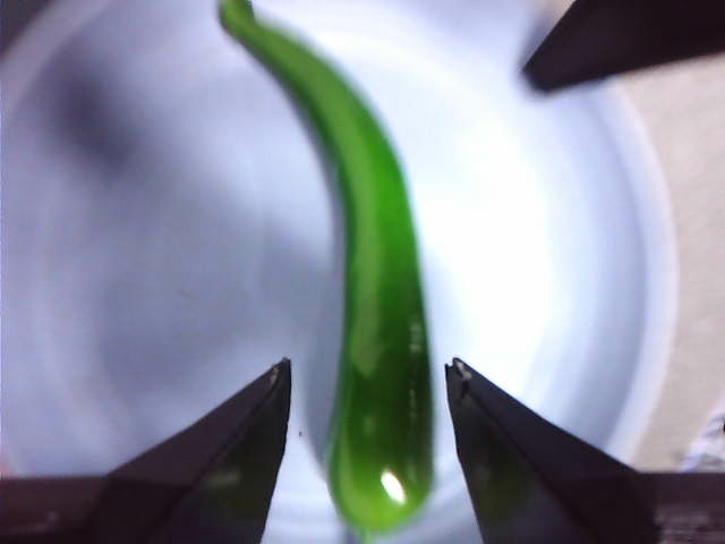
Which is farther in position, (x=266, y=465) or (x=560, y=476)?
(x=266, y=465)

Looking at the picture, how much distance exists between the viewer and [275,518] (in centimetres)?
21.4

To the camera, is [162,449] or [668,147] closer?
[162,449]

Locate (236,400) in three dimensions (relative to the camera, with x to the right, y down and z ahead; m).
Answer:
(-0.028, 0.026, 0.106)

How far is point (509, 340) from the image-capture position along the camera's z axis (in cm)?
23.1

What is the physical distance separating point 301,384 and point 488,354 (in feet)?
0.274

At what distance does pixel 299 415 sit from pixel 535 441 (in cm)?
14.8

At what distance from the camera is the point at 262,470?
4.19 inches

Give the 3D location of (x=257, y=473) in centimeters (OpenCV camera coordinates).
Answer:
(-2.3, 4.0, 10.4)

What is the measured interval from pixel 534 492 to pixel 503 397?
0.087ft

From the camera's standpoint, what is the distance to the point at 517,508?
8.9 centimetres

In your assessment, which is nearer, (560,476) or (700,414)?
(560,476)

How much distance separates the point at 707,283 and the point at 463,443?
21.1cm

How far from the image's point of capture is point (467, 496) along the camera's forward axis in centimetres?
22.8

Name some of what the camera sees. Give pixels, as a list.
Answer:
- pepper [380,341]

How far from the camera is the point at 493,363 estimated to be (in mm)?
230

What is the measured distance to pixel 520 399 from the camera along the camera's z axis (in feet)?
0.761

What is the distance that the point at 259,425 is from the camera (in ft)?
0.337
